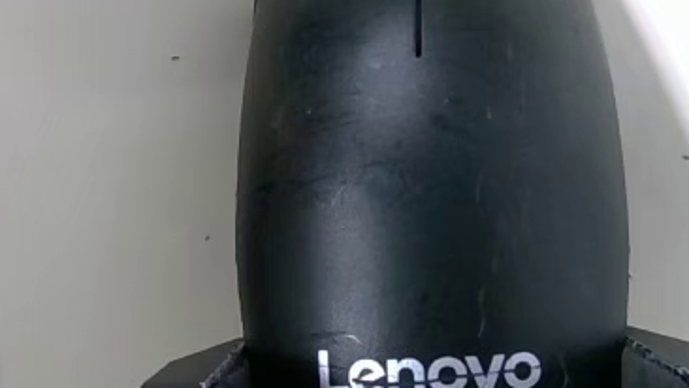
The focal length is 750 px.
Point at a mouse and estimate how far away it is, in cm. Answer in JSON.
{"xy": [433, 211], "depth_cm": 8.9}
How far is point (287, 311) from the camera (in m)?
0.092
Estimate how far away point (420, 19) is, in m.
0.097
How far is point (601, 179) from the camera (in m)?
0.098
